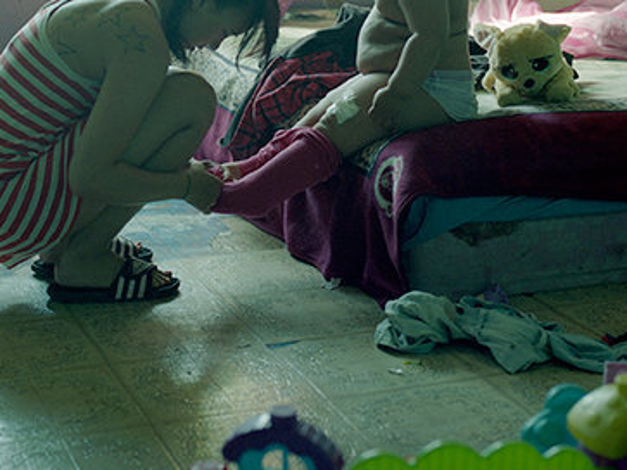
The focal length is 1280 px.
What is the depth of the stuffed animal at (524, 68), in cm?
281.6
